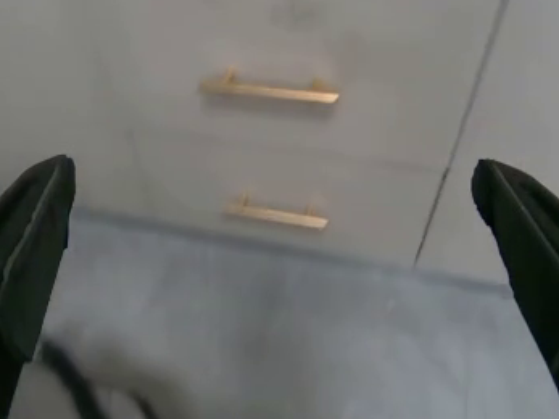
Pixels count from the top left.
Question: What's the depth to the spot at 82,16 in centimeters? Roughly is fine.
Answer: 52 cm, roughly.

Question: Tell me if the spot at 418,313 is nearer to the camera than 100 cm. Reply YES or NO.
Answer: YES

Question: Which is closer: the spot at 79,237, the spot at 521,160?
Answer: Should be the spot at 521,160.

